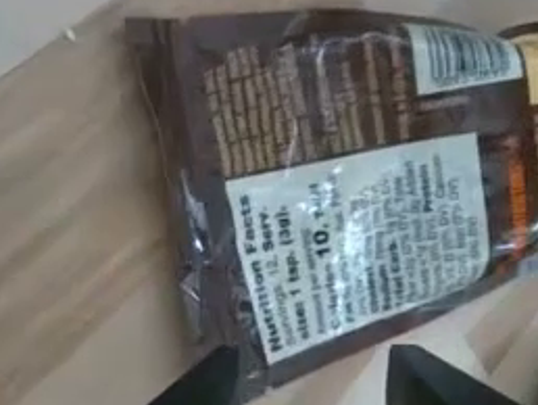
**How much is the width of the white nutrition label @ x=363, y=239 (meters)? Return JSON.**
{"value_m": 0.040}

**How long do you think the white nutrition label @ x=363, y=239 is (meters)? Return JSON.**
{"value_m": 0.059}

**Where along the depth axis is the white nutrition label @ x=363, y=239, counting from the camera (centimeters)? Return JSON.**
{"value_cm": 15.8}

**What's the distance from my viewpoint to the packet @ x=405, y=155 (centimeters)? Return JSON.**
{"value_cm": 15.7}

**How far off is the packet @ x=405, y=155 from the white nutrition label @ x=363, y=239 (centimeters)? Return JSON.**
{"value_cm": 2.2}

